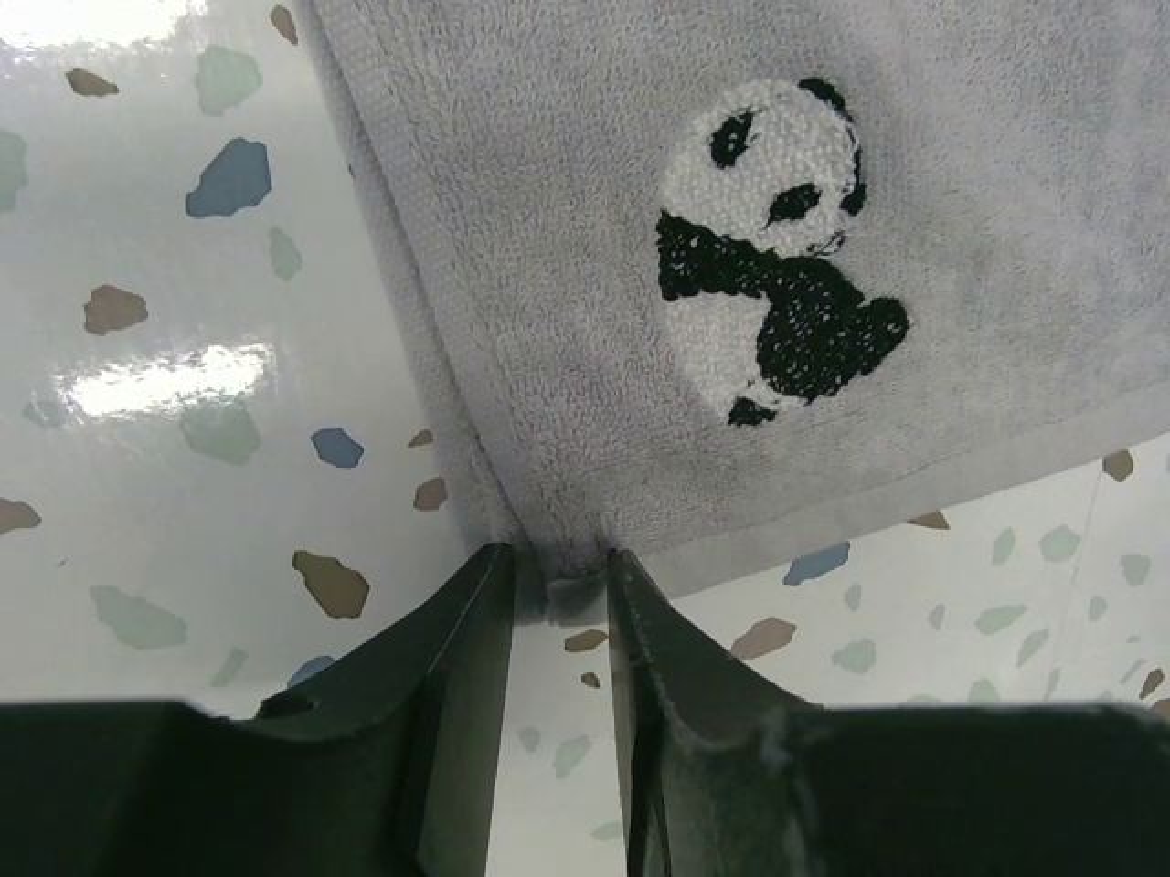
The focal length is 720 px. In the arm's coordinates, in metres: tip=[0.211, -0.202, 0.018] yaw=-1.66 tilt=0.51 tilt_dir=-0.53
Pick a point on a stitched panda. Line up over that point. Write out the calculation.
Stitched panda: at (770, 329)
Going straight down, the gripper lands at: (554, 555)
Error right in the image: about 0.042 m
Error up in the image: about 0.048 m
Image right, in the arm's axes = (cos(yaw), sin(yaw)) = (cos(-1.66), sin(-1.66)) = (-0.089, -0.996)
Image up, in the arm's axes = (-sin(yaw), cos(yaw)) = (0.996, -0.089)
Move = error right * image right + error up * image up = 0.042 * (-0.089, -0.996) + 0.048 * (0.996, -0.089) = (0.044, -0.046) m
Goal = tip + move = (0.211, -0.202) + (0.044, -0.046) = (0.255, -0.248) m
Distance to move = sqrt(0.044^2 + (-0.046)^2) = 0.064 m
Lined up before the move (within 0.02 m)? 0.064 >= 0.02, so no
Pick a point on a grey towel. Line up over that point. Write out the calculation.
Grey towel: at (787, 278)
Going straight down, the gripper lands at: (554, 555)
Error right in the image: about 0.044 m
Error up in the image: about 0.057 m
Image right, in the arm's axes = (cos(yaw), sin(yaw)) = (cos(-1.66), sin(-1.66)) = (-0.089, -0.996)
Image up, in the arm's axes = (-sin(yaw), cos(yaw)) = (0.996, -0.089)
Move = error right * image right + error up * image up = 0.044 * (-0.089, -0.996) + 0.057 * (0.996, -0.089) = (0.053, -0.049) m
Goal = tip + move = (0.211, -0.202) + (0.053, -0.049) = (0.264, -0.251) m
Distance to move = sqrt(0.053^2 + (-0.049)^2) = 0.072 m
Lined up before the move (within 0.02 m)? 0.072 >= 0.02, so no
